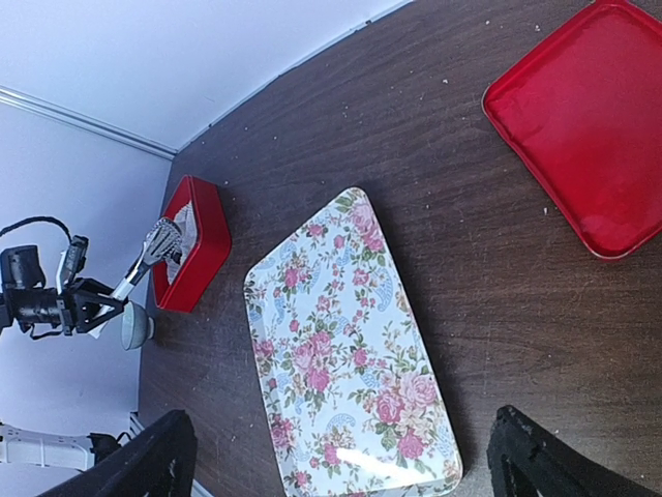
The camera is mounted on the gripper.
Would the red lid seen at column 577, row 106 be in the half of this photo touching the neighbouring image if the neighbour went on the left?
no
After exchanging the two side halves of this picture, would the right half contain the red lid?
no
